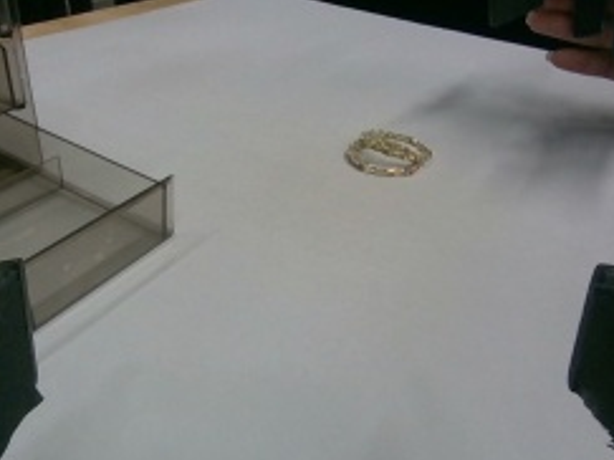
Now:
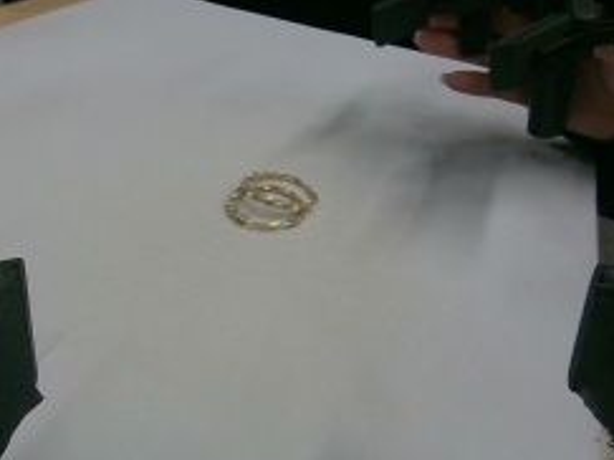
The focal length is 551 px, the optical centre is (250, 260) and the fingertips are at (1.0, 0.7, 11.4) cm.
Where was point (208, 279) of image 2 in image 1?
[332, 206]
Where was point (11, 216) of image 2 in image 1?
[157, 147]
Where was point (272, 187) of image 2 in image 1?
[389, 142]
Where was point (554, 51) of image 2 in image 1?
out of view
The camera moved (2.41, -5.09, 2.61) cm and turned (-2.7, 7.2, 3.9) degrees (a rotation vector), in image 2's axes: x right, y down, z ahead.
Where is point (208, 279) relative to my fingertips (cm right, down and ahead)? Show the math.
In image 1: (332, 206)
Lens distortion: small
With the camera's turn undone = (332, 206) rotated by (2.7, -7.2, -3.9) degrees = (258, 177)
Shift in y = 177 - 279 = -102 px
Pixels from centre = 177 - 260 = -83 px
Depth = (focal length * move down - pixels from centre * move ahead) / shift = (551 * (-5.09) - (-83) * 2.61) / (-102) = (-2804.59 - (-216.63)) / (-102) = -2587.96 / (-102) = 25.4 cm
Right of the camera = (x - centre x) * depth / focal length = (208 - 250) * 25.4 / 551 = -1.9 cm
Down from the camera = (y - centre y) * depth / focal length = (279 - 260) * 25.4 / 551 = 0.9 cm
From the fingertips = (right, down, depth) - fingertips = (-1.9, 0.9, 25.4) - (1.0, 0.7, 11.4) = (-2.9, 0.2, 14.0) cm
Between the fingers? no
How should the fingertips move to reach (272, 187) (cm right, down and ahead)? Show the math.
In image 1: (389, 142)
Lens distortion: small
With the camera's turn undone = (389, 142) rotated by (2.7, -7.2, -3.9) degrees = (309, 111)
Shift in y = 111 - 187 = -76 px
Pixels from centre = 111 - 260 = -149 px
Depth = (focal length * move down - pixels from centre * move ahead) / shift = (551 * (-5.09) - (-149) * 2.61) / (-76) = (-2804.59 - (-388.89)) / (-76) = -2415.7 / (-76) = 31.8 cm
Right of the camera = (x - centre x) * depth / focal length = (272 - 250) * 31.8 / 551 = 1.3 cm
Down from the camera = (y - centre y) * depth / focal length = (187 - 260) * 31.8 / 551 = -4.2 cm
From the fingertips = (right, down, depth) - fingertips = (1.3, -4.2, 31.8) - (1.0, 0.7, 11.4) = (0.3, -4.9, 20.4) cm
Between the fingers? no
